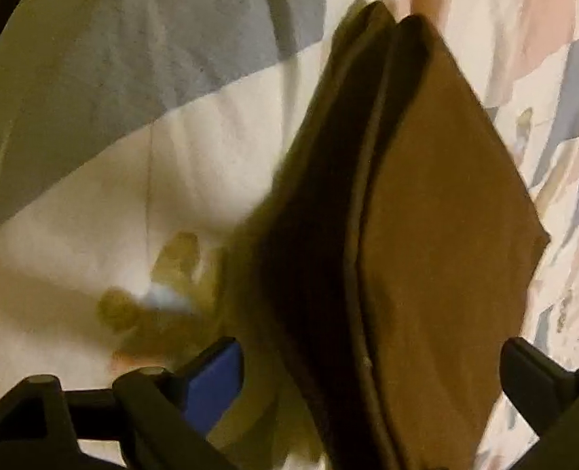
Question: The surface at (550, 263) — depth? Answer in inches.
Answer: roughly 23.6 inches

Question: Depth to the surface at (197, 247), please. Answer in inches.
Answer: roughly 6.4 inches

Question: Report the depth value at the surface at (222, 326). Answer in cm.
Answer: roughly 17.4 centimetres

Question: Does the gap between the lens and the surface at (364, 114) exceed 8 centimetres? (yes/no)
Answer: yes

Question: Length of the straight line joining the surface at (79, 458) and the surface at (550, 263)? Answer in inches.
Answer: roughly 25.6 inches

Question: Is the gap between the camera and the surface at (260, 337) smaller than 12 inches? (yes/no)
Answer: yes

